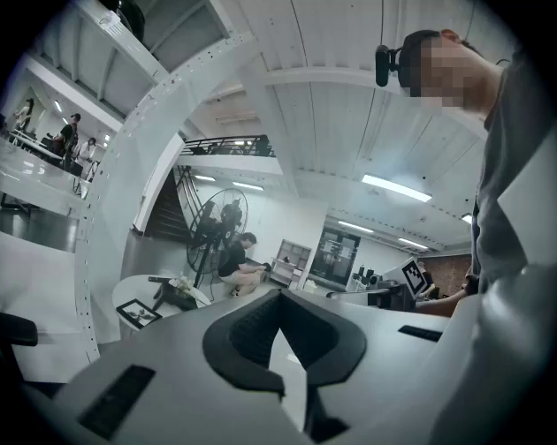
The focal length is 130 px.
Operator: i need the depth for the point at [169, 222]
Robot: about 270.6 centimeters
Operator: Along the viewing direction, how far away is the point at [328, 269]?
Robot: about 485.1 centimeters
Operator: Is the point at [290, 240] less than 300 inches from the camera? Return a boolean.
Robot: true
